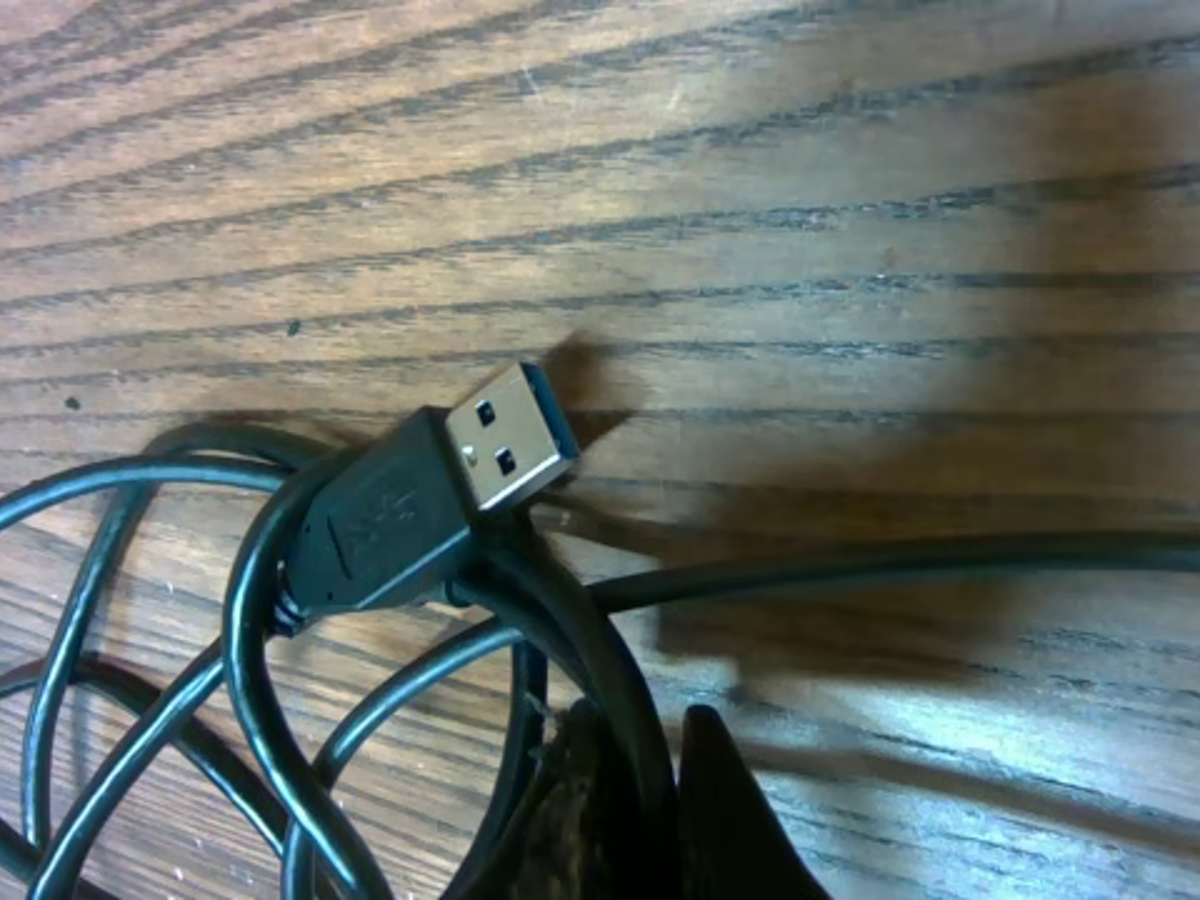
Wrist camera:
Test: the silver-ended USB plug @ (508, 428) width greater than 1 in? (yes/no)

no

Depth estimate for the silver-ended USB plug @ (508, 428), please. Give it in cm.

8.6 cm

